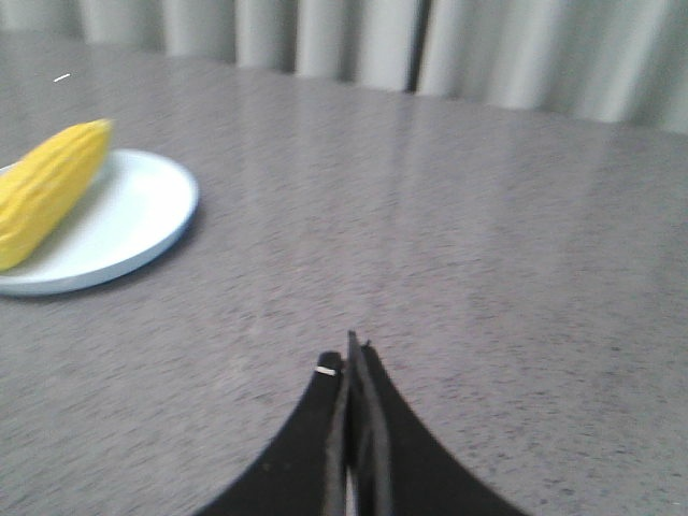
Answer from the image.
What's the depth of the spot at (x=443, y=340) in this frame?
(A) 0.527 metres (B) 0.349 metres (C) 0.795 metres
(B) 0.349 metres
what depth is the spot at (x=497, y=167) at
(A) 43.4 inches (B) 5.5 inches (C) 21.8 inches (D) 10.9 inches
(C) 21.8 inches
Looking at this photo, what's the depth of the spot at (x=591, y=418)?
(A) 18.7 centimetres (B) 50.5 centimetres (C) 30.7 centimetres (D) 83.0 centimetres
(C) 30.7 centimetres
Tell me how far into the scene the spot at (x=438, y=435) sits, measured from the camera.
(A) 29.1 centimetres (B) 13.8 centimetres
(A) 29.1 centimetres
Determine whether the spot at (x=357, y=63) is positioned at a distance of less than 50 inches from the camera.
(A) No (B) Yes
(B) Yes
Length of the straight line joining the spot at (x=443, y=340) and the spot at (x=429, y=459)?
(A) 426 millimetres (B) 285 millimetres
(B) 285 millimetres
